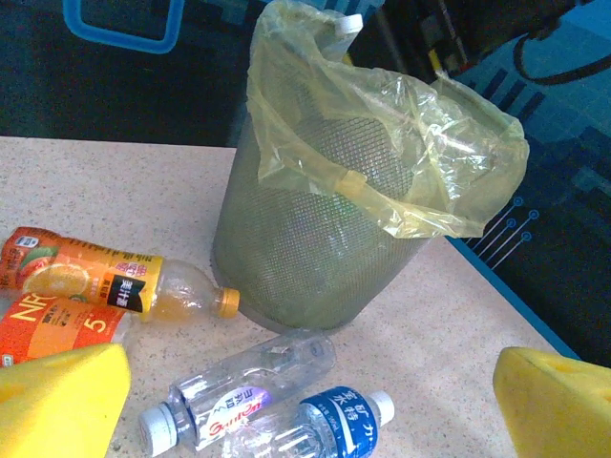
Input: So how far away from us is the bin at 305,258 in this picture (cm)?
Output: ~33.9 cm
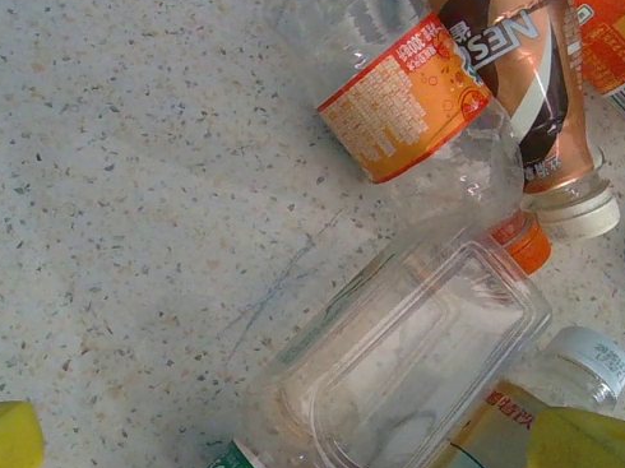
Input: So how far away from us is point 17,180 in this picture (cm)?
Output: ~19.3 cm
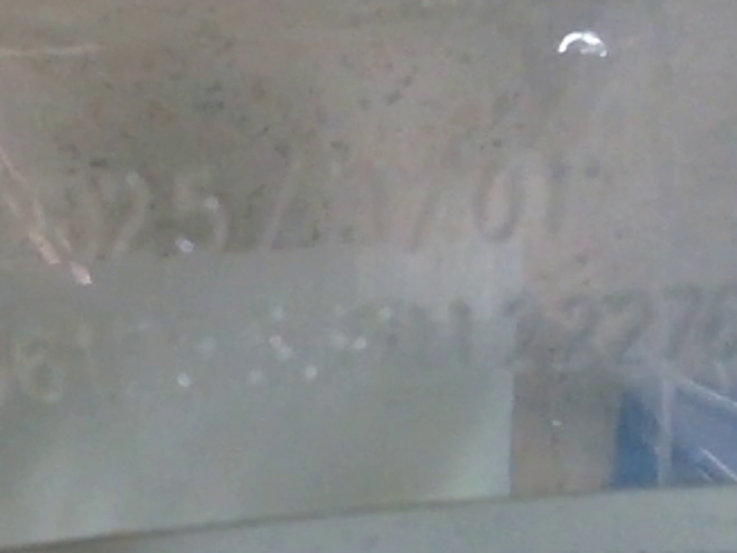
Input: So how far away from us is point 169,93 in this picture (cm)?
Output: ~13.7 cm
